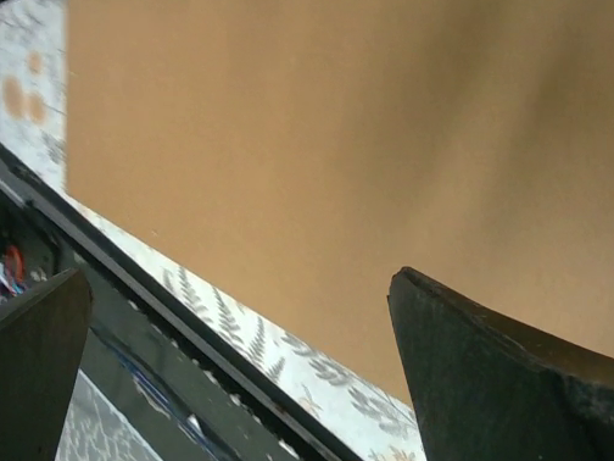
real distance point <282, 77> to point <104, 198>	19 cm
point <296, 78> camera distance	27 cm
nearest to cam (point <104, 198>|point <374, 38>)	point <374, 38>
nearest pick (point <366, 327>, point <95, 187>)	point <366, 327>
lens-to-point <282, 77> distance	27 cm
depth reading for point <567, 245>	22 cm
point <567, 245> → point <95, 187> length	32 cm
true distance point <366, 327> to point <374, 38>	14 cm
